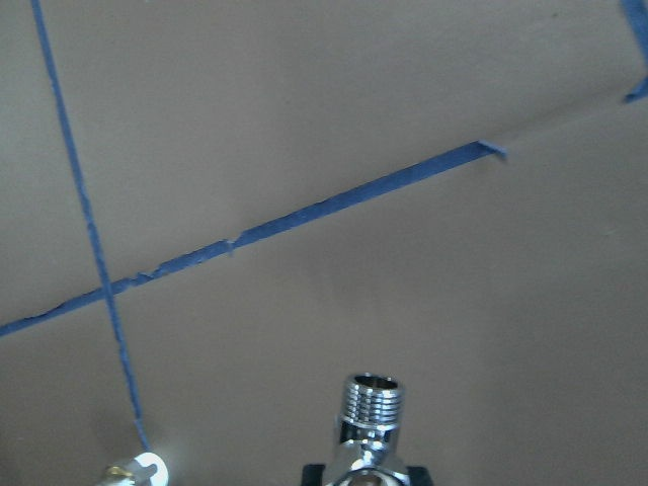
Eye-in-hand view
Prompt: the camera and the surface at column 431, row 261 less than 140 millimetres apart? Reply YES or NO.
Response: NO

Prompt: Of the two, the surface at column 527, row 230 and the surface at column 80, row 413, which is closest to the camera?
Response: the surface at column 527, row 230

Prompt: Tell me which of the surface at column 605, row 349 and the surface at column 16, row 299 sits nearer to the lens.
Response: the surface at column 605, row 349

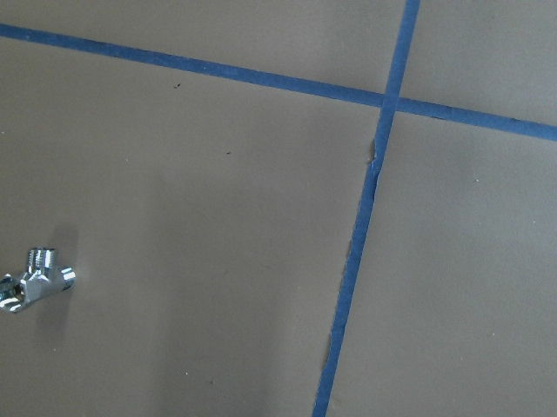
Prompt: the camera and the surface at column 15, row 89 less than 200 millimetres apart? Reply YES or NO.
Response: NO

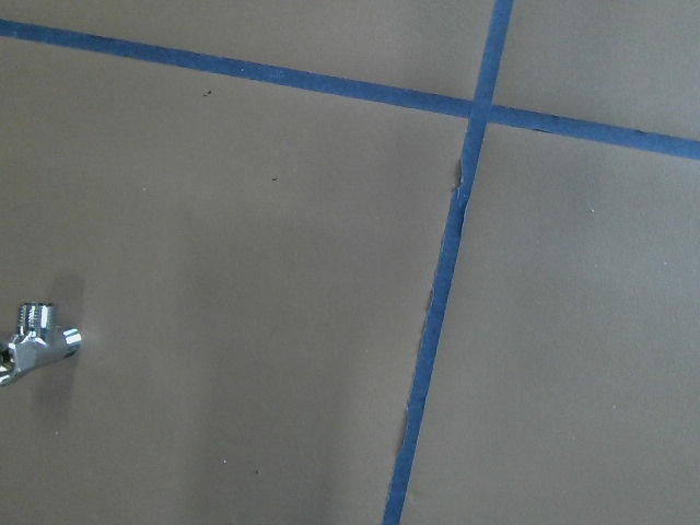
Prompt: the camera and the surface at column 499, row 284 less than 200 millimetres apart? Reply YES or NO.
Response: NO

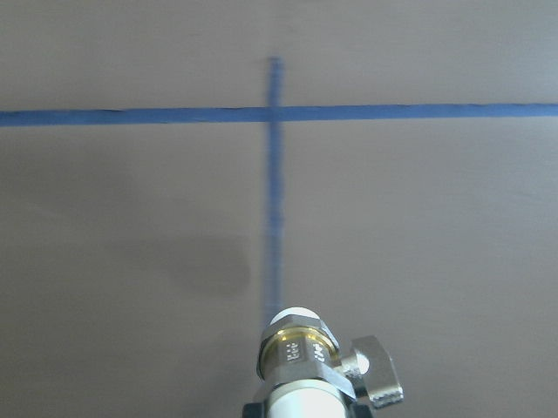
Prompt: the camera and the surface at column 323, row 126 less than 180 millimetres apart? Reply YES or NO.
Response: NO

